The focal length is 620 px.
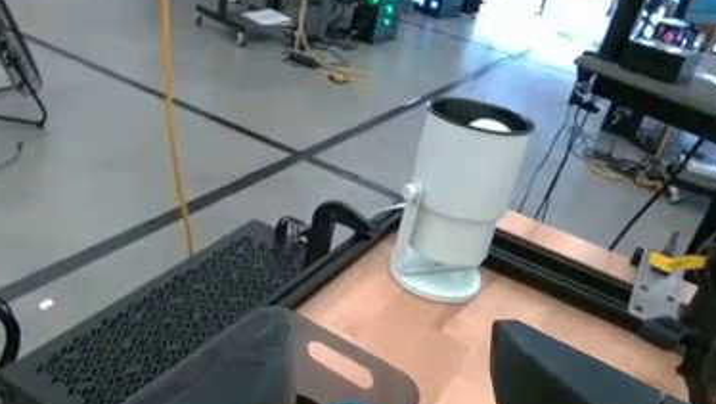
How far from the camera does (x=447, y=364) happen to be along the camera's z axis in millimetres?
573

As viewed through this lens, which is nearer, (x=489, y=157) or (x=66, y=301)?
(x=489, y=157)

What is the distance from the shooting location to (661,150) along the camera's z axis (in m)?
3.738

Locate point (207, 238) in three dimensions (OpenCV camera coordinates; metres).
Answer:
(-0.549, 0.134, 2.232)

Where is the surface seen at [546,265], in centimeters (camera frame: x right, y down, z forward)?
(22.5, 7.7, 74.9)

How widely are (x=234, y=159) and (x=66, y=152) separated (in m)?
0.718

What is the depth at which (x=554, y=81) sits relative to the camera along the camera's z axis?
207.40 inches

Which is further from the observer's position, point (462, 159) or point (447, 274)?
point (447, 274)

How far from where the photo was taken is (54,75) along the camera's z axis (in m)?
3.263

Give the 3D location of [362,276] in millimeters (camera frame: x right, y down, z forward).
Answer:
(4, 82, 672)

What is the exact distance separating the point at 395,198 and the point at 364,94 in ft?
4.516

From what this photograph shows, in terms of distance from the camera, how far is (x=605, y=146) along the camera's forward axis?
387.4 centimetres

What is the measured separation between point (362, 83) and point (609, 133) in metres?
1.618

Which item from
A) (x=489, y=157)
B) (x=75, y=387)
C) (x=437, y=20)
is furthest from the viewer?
(x=437, y=20)

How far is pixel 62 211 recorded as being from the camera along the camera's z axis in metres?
2.184

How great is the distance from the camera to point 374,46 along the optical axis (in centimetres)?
519.3

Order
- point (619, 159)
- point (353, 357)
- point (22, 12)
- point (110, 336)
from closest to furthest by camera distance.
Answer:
point (353, 357)
point (110, 336)
point (619, 159)
point (22, 12)

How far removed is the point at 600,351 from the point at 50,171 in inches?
91.05

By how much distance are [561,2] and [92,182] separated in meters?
4.510

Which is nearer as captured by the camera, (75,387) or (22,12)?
(75,387)

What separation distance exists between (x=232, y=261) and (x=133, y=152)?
1802mm

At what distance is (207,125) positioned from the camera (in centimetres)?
313.0

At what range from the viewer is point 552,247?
79.3 cm
